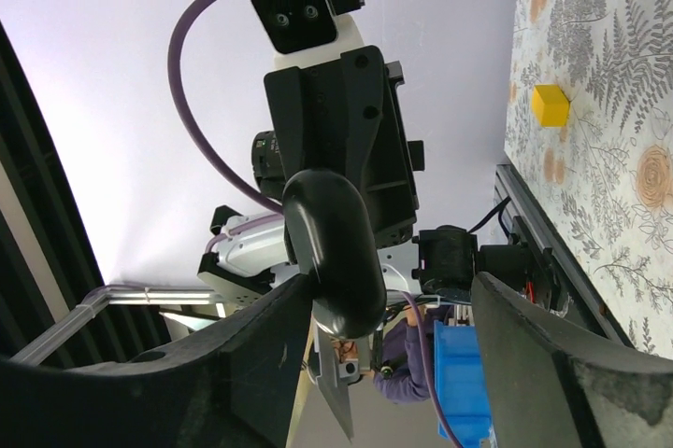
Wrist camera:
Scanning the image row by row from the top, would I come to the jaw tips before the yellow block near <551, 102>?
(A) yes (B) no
B
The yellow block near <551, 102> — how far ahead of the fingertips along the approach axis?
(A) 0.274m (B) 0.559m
A
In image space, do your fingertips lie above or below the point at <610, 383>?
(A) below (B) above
B
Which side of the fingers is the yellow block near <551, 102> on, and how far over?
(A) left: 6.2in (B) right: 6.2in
B
